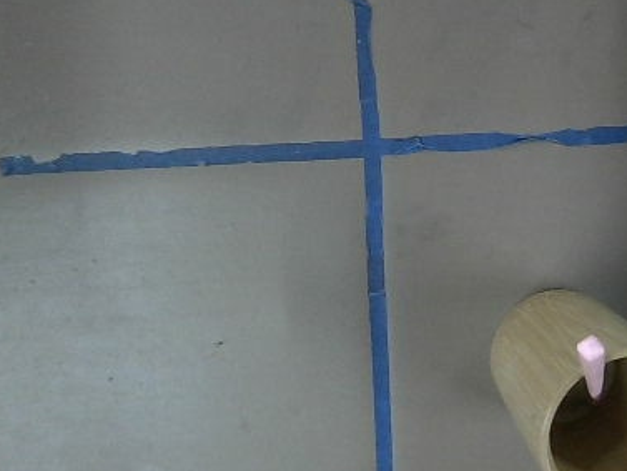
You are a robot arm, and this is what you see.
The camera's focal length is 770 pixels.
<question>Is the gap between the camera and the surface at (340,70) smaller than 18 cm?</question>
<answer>no</answer>
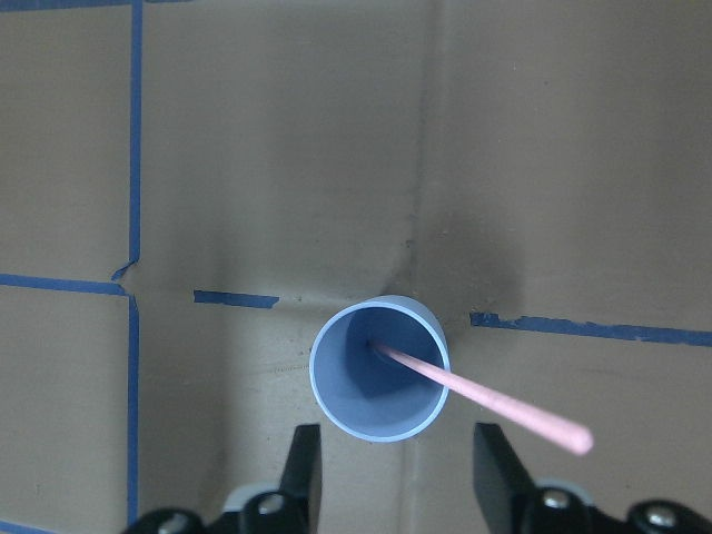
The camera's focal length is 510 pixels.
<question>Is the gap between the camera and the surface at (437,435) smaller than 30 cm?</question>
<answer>no</answer>
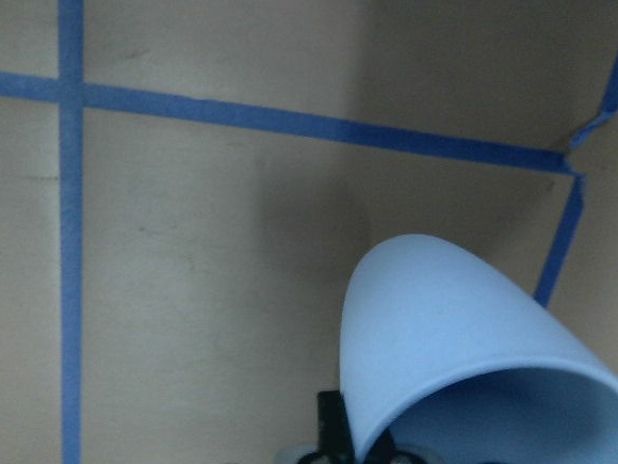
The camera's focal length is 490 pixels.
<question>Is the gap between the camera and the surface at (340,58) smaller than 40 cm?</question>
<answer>yes</answer>
